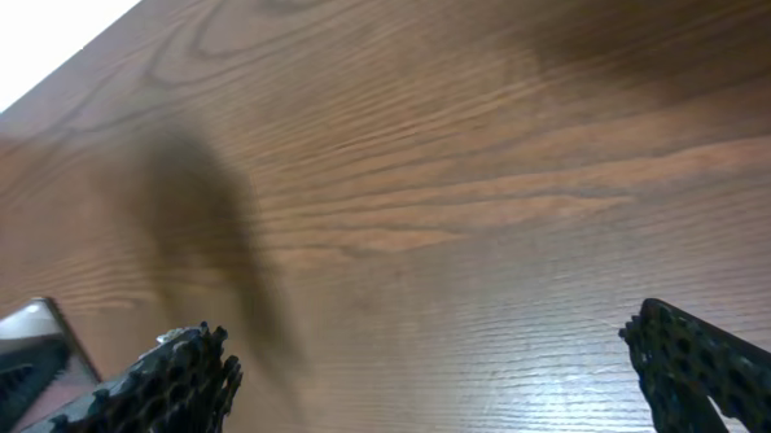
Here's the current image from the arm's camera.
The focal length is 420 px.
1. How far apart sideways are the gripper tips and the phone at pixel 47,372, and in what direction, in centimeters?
Left: 21.4 cm
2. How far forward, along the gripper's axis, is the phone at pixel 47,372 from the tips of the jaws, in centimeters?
Roughly 10.6 cm
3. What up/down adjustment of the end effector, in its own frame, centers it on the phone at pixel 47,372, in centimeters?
Down: 12.4 cm
